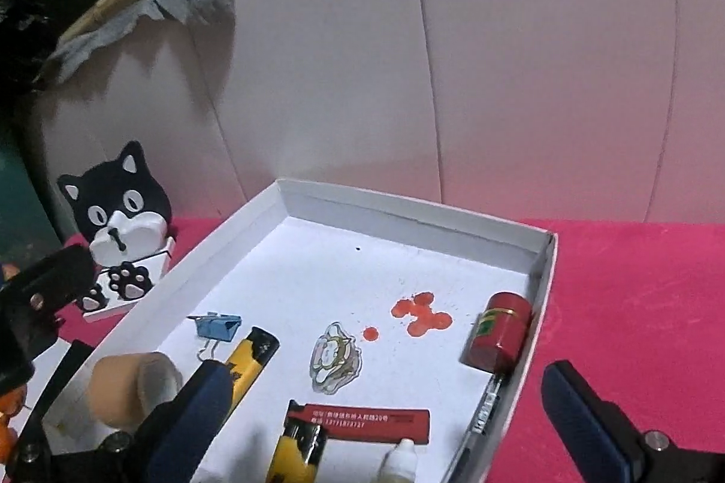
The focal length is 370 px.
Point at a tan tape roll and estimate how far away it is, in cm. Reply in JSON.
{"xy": [127, 388], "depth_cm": 16.7}
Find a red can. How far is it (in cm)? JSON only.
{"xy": [498, 338], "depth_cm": 18.9}
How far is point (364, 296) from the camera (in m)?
0.26
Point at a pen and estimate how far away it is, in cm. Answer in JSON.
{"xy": [467, 441], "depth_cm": 17.1}
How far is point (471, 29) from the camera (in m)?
0.22
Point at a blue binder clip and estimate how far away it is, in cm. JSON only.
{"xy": [218, 326], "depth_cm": 24.5}
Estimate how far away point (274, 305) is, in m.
0.27
